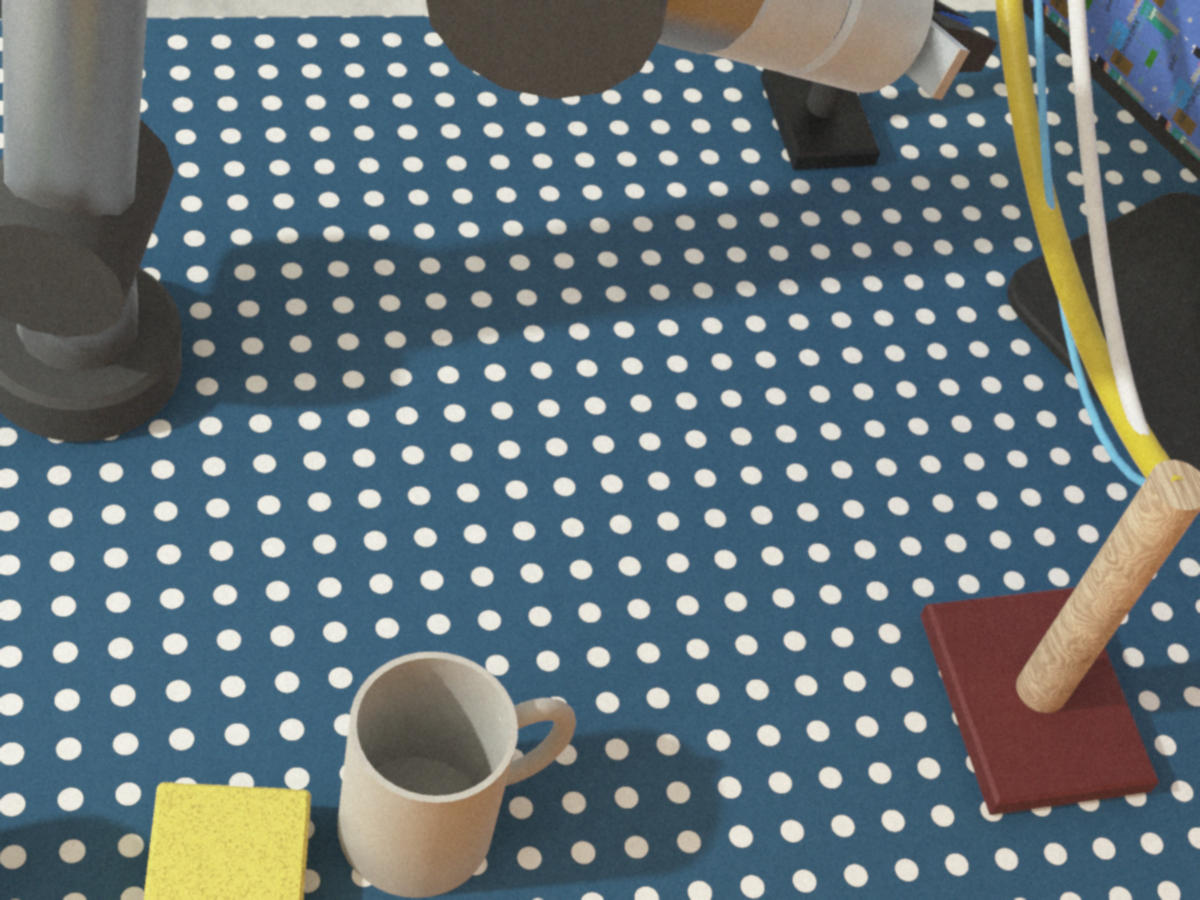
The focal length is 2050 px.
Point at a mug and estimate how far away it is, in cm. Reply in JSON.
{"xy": [434, 752], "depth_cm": 96.8}
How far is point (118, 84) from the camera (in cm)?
88.4
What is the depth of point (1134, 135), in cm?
130.6
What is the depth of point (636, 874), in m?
0.96
